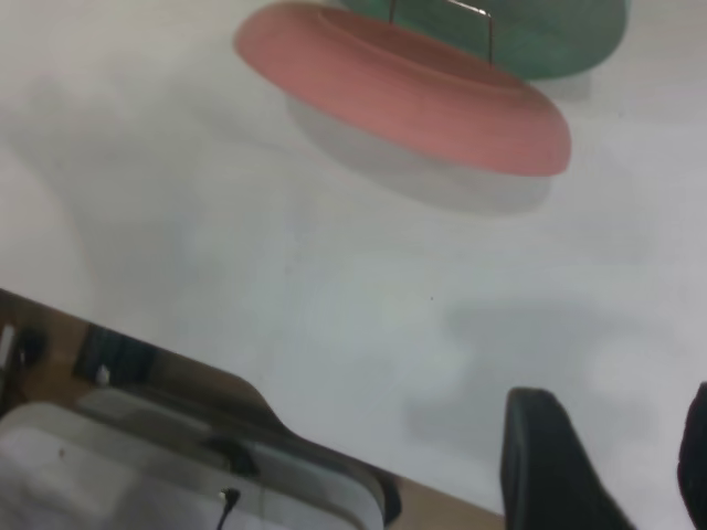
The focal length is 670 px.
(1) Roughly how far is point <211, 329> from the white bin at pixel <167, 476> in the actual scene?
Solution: 39.2cm.
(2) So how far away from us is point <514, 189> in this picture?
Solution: 48.1cm.
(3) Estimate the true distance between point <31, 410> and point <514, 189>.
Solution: 68.0cm.
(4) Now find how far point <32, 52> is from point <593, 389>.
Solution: 48.7cm.
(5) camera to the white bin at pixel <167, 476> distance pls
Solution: 81.3cm.
